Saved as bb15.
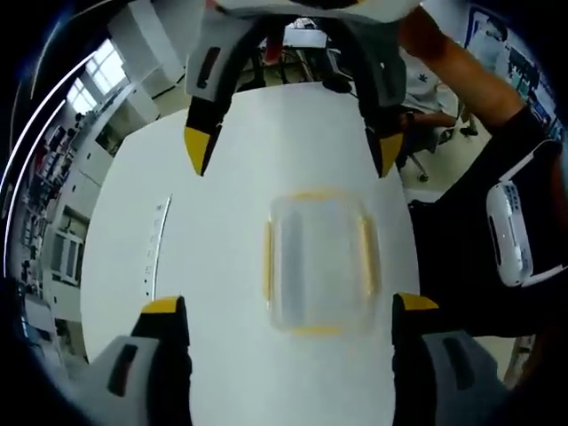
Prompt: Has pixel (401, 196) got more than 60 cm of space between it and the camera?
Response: No.

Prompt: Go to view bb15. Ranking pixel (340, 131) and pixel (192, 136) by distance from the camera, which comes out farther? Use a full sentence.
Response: From the camera's viewpoint, the farther of pixel (340, 131) and pixel (192, 136) is pixel (340, 131).

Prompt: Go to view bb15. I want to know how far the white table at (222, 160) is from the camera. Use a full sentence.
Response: As far as I can tell, the white table at (222, 160) is 45.2 cm from the camera.

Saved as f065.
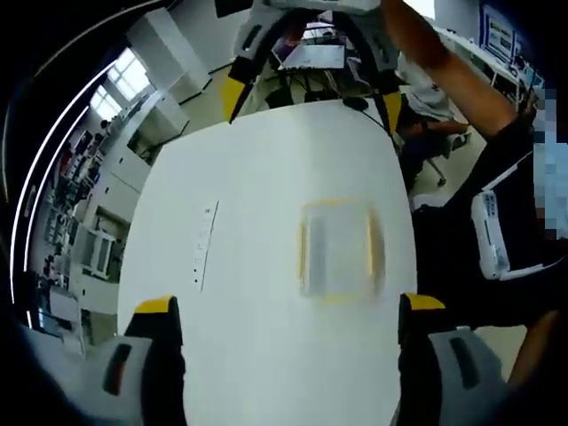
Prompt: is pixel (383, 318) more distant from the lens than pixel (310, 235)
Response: No.

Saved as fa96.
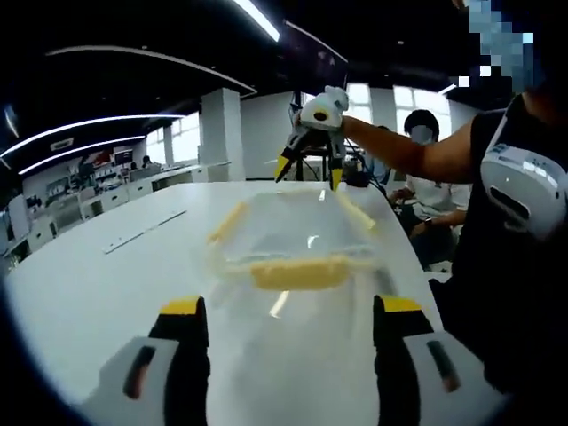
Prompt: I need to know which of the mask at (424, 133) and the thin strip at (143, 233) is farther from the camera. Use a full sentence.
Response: Out of the mask at (424, 133) and the thin strip at (143, 233), the one further from the camera is the mask.

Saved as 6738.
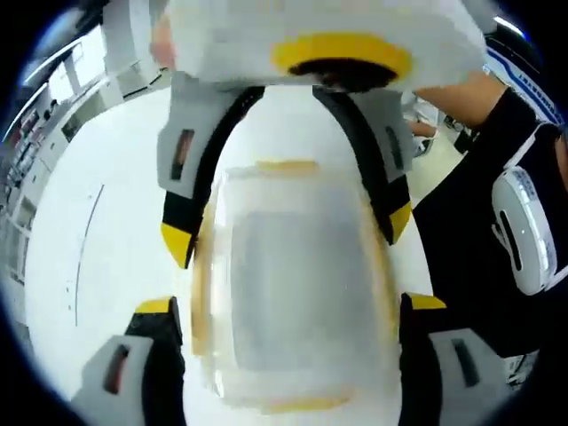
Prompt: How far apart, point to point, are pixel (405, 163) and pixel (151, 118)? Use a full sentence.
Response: Going straight from pixel (405, 163) to pixel (151, 118) covers 54.4 cm.

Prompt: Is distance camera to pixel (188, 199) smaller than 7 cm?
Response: No.

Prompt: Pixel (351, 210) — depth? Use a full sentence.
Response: Pixel (351, 210) is at a depth of 24.6 cm.

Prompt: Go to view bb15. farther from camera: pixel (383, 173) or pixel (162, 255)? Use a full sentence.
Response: Between pixel (162, 255) and pixel (383, 173), the one that lies farther from the camera is pixel (162, 255).

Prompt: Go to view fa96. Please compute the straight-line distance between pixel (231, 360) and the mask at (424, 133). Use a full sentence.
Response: The actual distance between pixel (231, 360) and the mask at (424, 133) is close to 107.8 cm.

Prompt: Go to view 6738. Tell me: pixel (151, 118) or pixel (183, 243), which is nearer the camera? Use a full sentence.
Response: Checking pixel (151, 118) against pixel (183, 243), the one with less depth is pixel (183, 243).

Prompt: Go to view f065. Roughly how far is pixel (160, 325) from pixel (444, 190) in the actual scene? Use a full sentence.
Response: Going straight from pixel (160, 325) to pixel (444, 190) covers 162.6 cm.

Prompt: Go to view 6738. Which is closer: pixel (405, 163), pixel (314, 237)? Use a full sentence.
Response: Of pixel (405, 163) and pixel (314, 237), nearest the camera position is pixel (405, 163).

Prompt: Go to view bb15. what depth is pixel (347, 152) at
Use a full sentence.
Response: The camera's distance to pixel (347, 152) comes out to 40.5 cm.

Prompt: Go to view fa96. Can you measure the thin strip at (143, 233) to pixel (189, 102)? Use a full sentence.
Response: The distance separating the thin strip at (143, 233) and pixel (189, 102) is roughly 534.5 cm.

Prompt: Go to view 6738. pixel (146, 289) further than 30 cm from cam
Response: No.

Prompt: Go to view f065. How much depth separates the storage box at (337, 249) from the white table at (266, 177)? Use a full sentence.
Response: The depth gap between the storage box at (337, 249) and the farther white table at (266, 177) is 14.5 cm.

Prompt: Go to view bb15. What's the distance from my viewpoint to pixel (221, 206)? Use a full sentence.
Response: Pixel (221, 206) is at a depth of 39.5 cm.

